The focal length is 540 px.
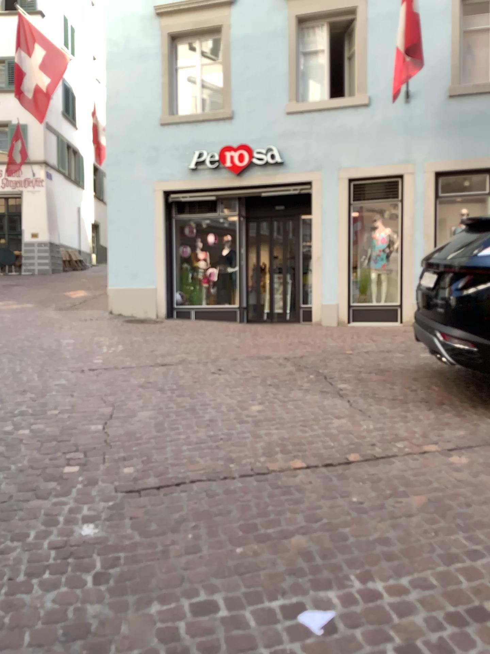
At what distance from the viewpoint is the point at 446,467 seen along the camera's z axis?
10.6ft

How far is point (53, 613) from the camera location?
2008 millimetres

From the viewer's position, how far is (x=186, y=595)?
2.10 m

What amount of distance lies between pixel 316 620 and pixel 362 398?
2.83 m

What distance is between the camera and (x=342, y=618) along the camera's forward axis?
6.42ft

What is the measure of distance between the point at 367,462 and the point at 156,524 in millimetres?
1380

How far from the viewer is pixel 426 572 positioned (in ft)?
7.25

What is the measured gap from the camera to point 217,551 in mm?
2398

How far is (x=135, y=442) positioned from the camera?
3672mm

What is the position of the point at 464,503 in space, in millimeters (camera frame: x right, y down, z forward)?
(1129, 920, 2785)

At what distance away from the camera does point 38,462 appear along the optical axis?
3.34 m

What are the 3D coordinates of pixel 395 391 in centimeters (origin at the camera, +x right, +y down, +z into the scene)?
(134, 59, 484)

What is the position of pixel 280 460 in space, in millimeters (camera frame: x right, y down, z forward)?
(219, 850, 3400)

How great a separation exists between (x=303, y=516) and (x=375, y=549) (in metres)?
0.42

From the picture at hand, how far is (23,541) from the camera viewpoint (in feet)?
8.12

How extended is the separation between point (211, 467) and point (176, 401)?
1.35 metres
